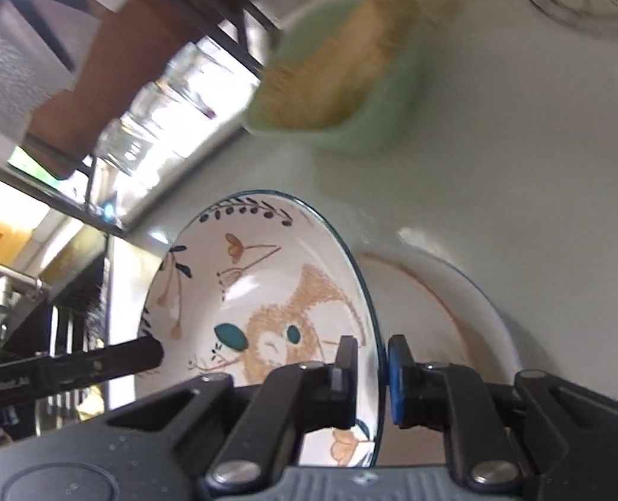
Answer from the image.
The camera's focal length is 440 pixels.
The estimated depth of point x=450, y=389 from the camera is 83 millimeters.
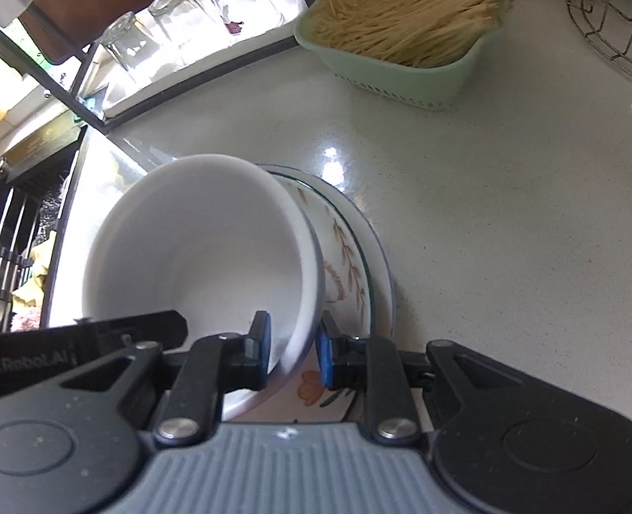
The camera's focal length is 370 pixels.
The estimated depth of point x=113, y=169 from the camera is 355 millimeters.
